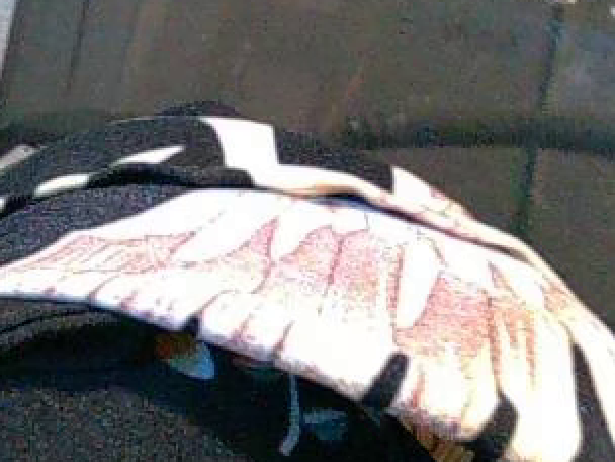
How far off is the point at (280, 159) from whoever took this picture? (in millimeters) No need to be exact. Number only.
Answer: 88
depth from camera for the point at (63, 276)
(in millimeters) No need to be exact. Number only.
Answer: 69
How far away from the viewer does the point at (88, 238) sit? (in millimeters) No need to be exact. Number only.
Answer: 75
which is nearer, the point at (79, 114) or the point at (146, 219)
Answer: point at (146, 219)
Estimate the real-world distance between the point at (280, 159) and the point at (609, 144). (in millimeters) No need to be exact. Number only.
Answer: 206
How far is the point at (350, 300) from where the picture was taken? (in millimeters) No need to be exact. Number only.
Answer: 70
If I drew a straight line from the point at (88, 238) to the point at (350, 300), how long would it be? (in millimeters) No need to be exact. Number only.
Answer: 25
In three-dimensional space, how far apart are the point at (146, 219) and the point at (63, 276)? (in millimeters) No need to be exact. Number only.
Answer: 10
